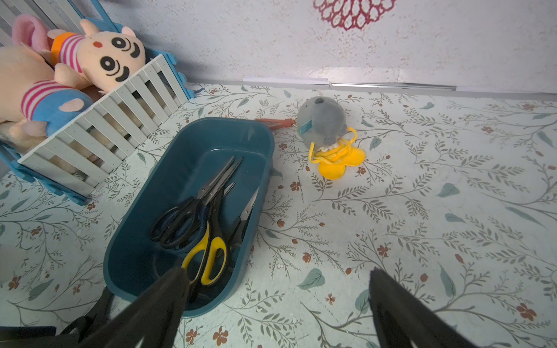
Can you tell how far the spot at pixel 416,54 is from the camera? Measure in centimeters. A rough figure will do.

Approx. 40 cm

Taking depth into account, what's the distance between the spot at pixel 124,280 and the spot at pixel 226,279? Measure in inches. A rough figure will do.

Approx. 5 in

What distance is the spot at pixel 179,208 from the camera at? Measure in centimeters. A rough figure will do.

Approx. 29 cm

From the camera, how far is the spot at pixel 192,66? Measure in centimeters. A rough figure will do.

Approx. 53 cm

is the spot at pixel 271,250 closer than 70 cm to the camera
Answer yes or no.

Yes

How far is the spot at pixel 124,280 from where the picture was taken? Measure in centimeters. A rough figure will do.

Approx. 23 cm

